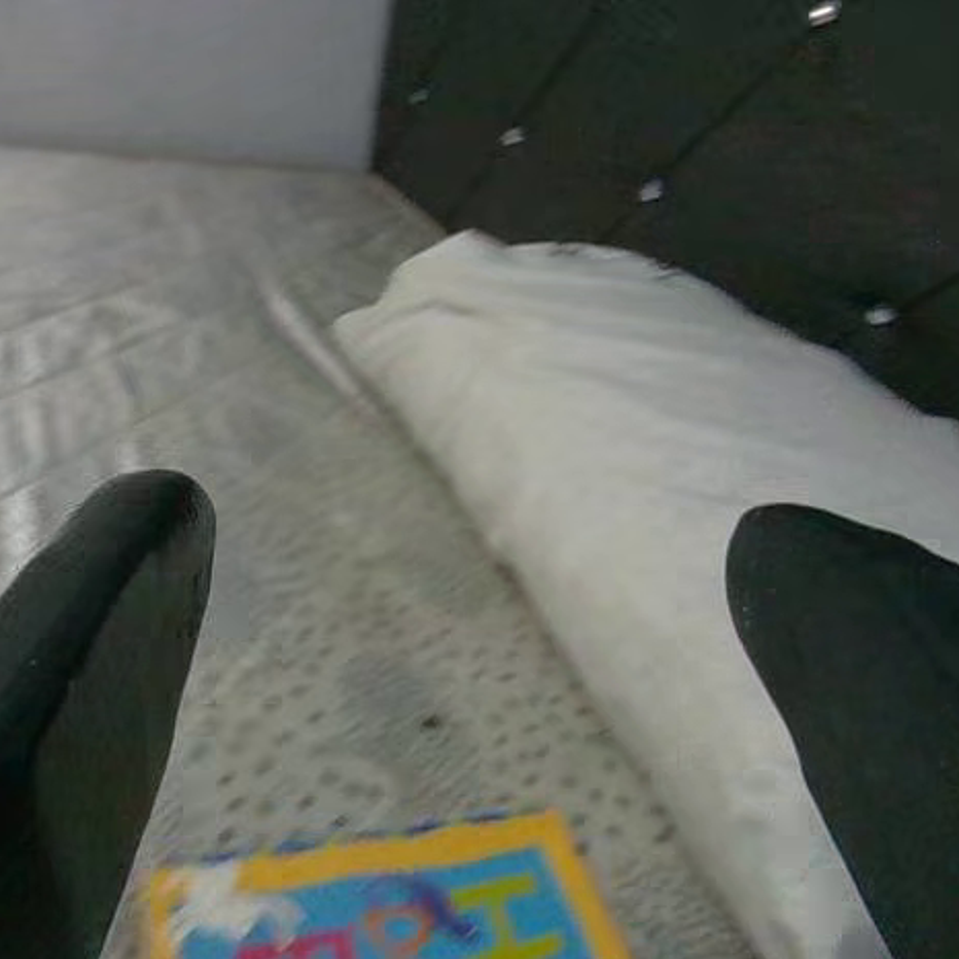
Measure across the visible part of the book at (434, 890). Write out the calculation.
True size ≈ 19.3 cm
Endpoints: (145, 890), (597, 890)
Size in the image = 597 - 145 = 452 px
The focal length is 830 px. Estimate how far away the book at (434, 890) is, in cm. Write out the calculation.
Distance from the camera = focal length * true size / size in the image = 830 * 19.3 / 452 = 35.4 cm
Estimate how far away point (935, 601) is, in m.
0.073
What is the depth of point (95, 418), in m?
0.612
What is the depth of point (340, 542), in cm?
55.5
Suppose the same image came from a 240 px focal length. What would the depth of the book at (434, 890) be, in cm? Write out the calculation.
Distance from the camera = focal length * true size / size in the image = 240 * 19.3 / 452 = 10.2 cm
